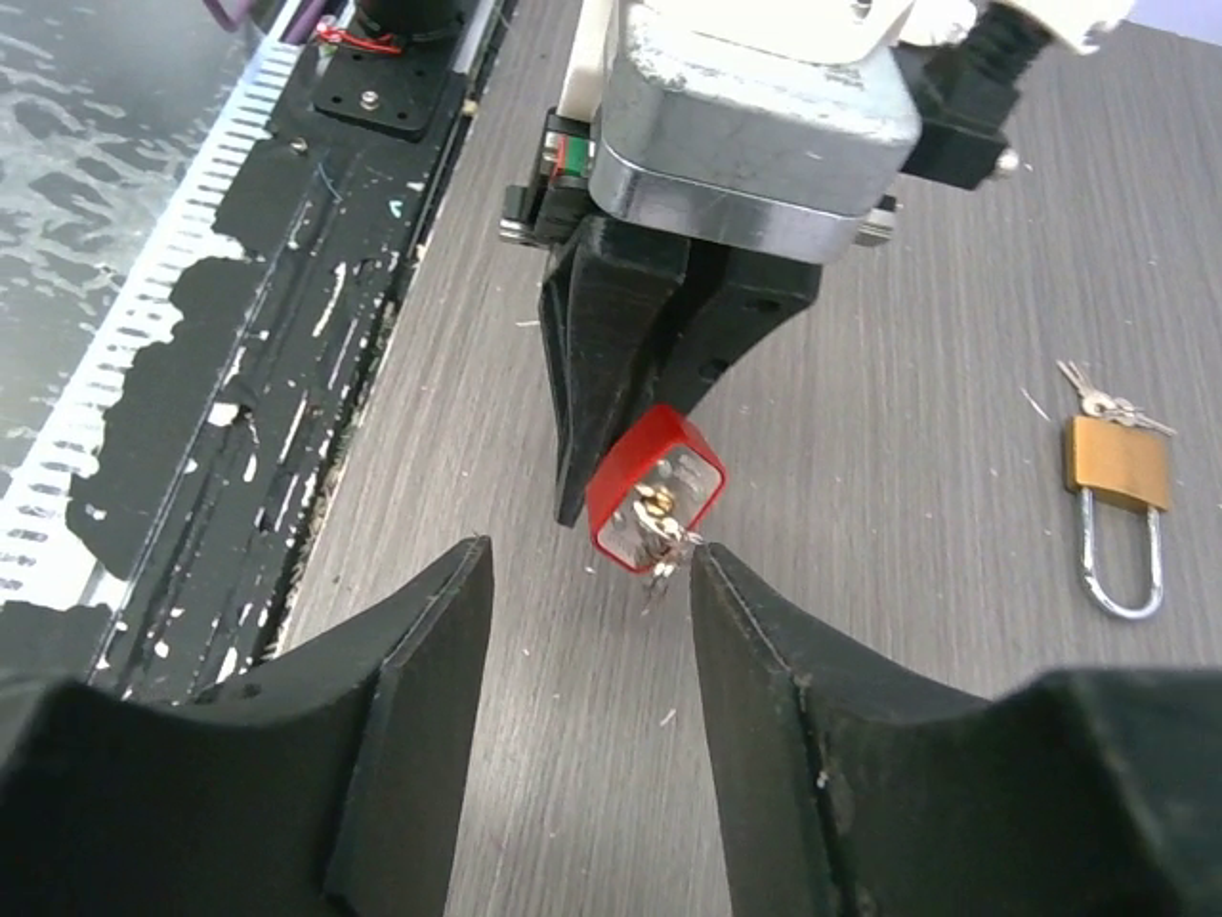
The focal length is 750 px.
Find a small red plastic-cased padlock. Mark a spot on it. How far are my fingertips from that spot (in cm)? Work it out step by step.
Where the fingertips would meet: at (589, 557), depth ≈ 14.9 cm
Small red plastic-cased padlock: at (663, 457), depth ≈ 16.9 cm
Ahead = object depth - fingertip depth = 16.9 - 14.9 = 2.0 cm
Right of the fingertips ≈ 1.6 cm
Down from the fingertips ≈ -2.0 cm
Straight-line distance = √(ahead² + right² + down²) = √(2.0² + 1.6² + (-2.0)²) = 3.2 cm
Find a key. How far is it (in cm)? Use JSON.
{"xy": [1096, 402], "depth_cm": 45.2}
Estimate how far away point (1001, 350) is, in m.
0.462
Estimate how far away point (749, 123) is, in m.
0.097
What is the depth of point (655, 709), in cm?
34.0
